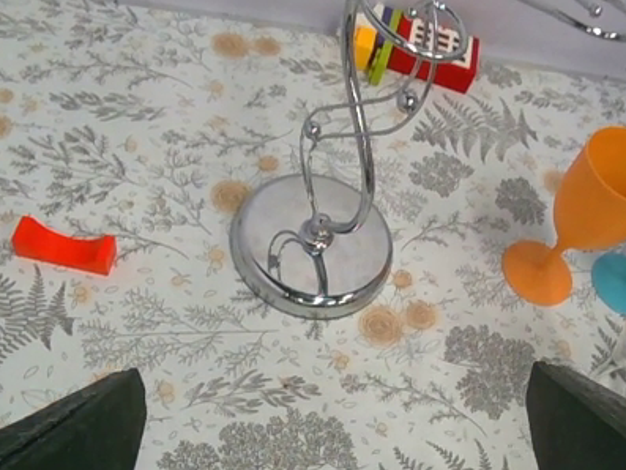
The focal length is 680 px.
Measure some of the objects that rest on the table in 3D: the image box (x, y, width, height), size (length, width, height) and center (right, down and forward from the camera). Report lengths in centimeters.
red plastic piece: [13, 216, 104, 60]; [7.7, 2.6, 2.3]; [-20.1, 1.3, 56.5] cm

